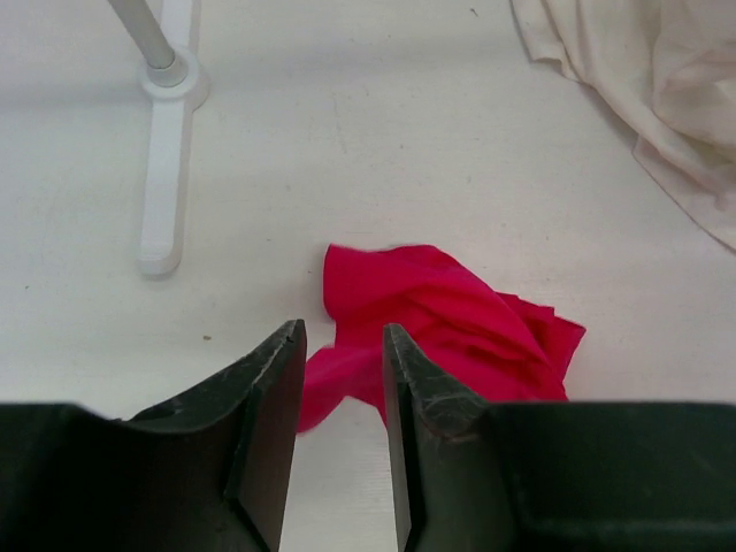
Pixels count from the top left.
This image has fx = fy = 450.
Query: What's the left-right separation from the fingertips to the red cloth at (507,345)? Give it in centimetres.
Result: 12.3 cm right.
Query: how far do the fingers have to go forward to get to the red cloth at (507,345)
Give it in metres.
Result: 0.107 m.
